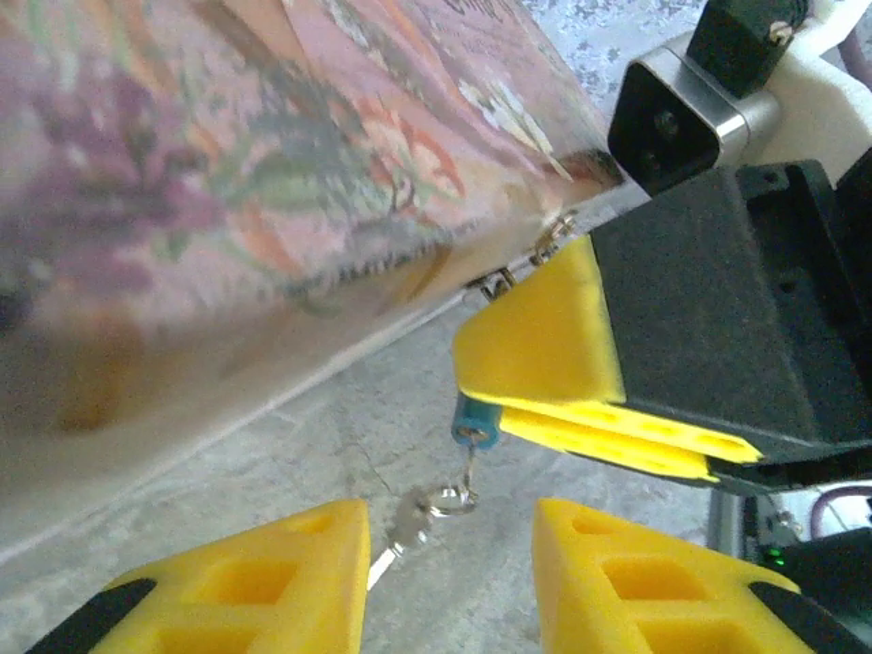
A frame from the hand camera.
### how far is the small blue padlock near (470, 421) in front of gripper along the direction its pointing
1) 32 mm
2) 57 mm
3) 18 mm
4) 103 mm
1

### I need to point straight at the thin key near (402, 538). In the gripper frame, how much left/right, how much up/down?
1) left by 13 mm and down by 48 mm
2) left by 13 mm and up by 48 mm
1

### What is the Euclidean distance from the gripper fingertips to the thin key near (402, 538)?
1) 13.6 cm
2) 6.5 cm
2

